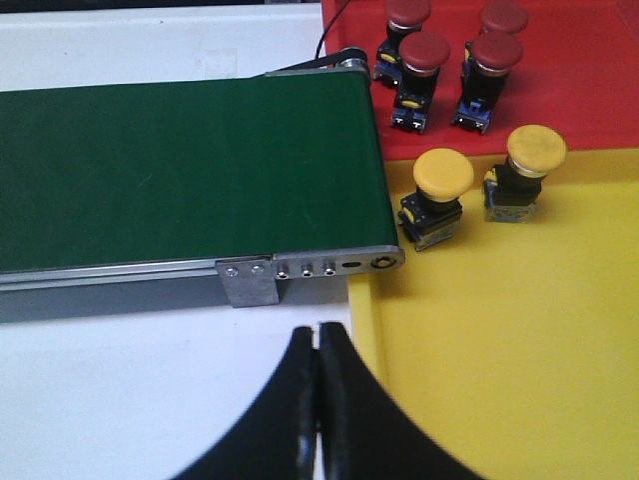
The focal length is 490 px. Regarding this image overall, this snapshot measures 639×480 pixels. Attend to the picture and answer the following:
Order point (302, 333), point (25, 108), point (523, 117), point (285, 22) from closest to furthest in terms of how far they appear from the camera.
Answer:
point (302, 333), point (25, 108), point (523, 117), point (285, 22)

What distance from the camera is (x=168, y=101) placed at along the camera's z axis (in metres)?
0.35

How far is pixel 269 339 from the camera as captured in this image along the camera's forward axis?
1.110ft

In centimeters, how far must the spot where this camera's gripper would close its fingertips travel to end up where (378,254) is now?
17.9

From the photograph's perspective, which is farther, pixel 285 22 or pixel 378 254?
pixel 285 22

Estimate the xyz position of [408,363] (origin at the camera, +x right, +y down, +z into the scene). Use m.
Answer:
(0.061, 0.089, 0.326)

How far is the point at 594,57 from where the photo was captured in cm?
47.4

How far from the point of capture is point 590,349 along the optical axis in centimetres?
32.8

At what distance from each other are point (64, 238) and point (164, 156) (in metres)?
0.08

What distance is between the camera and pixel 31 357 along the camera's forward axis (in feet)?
1.09

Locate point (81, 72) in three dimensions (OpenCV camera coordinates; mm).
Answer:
(-223, -148, 471)

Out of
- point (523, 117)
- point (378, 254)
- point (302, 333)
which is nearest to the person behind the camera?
point (302, 333)

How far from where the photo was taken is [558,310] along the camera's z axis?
1.124 feet

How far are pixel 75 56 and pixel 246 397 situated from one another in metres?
0.37

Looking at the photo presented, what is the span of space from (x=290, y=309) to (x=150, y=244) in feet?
0.36

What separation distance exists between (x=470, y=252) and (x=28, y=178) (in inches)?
12.11

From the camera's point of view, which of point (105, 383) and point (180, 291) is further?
point (180, 291)

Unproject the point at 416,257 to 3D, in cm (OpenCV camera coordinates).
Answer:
(7.5, 2.2, 36.5)

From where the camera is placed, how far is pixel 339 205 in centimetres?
30.7

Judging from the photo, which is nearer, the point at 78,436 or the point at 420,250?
the point at 78,436

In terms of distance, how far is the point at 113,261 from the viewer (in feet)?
0.95

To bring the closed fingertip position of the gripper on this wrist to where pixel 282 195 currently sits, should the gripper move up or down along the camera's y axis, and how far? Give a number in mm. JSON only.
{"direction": "up", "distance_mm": 53}

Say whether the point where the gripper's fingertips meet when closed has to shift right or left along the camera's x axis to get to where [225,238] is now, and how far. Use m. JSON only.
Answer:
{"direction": "left", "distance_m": 0.058}

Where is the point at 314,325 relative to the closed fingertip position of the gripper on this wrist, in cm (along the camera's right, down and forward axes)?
(-0.4, 3.5, 22.5)

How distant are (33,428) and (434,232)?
290 mm

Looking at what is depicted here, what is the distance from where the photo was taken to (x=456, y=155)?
1.038 ft

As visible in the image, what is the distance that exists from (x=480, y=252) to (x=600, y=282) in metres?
0.08
